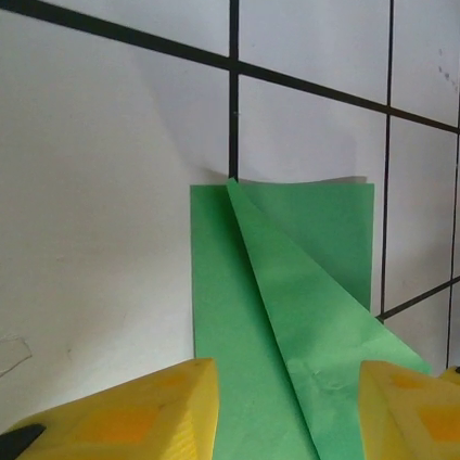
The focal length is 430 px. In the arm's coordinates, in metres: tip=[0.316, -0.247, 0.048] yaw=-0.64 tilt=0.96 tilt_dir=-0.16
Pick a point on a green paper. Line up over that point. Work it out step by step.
Green paper: at (323, 330)
Spot straight below the gripper: (177, 343)
Error right in the image: about 0.063 m
Error up in the image: about -0.011 m, ignoring height (the point only appears above the landing spot because of the viewpoint)
Image right, in the arm's axes = (cos(yaw), sin(yaw)) = (cos(-0.64), sin(-0.64)) = (0.802, -0.597)
Image up, in the arm's axes = (-sin(yaw), cos(yaw)) = (0.597, 0.802)
Move = error right * image right + error up * image up = 0.063 * (0.802, -0.597) + (-0.011) * (0.597, 0.802) = (0.044, -0.046) m
Target = tip + move = (0.316, -0.247) + (0.044, -0.046) = (0.360, -0.293) m
Length of the move = sqrt(0.044^2 + (-0.046)^2) = 0.064 m
Lined up before the move (within 0.02 m)? 0.064 >= 0.02, so no
